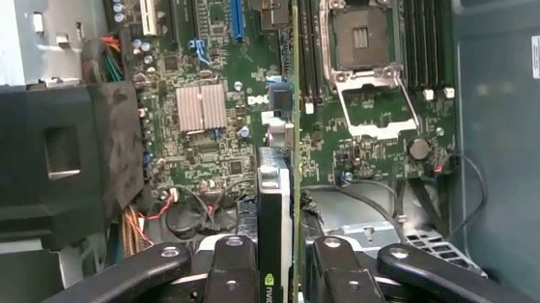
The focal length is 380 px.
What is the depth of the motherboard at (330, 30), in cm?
36.5
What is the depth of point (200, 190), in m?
0.369
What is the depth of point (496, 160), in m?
0.322
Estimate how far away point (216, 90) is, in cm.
36.1
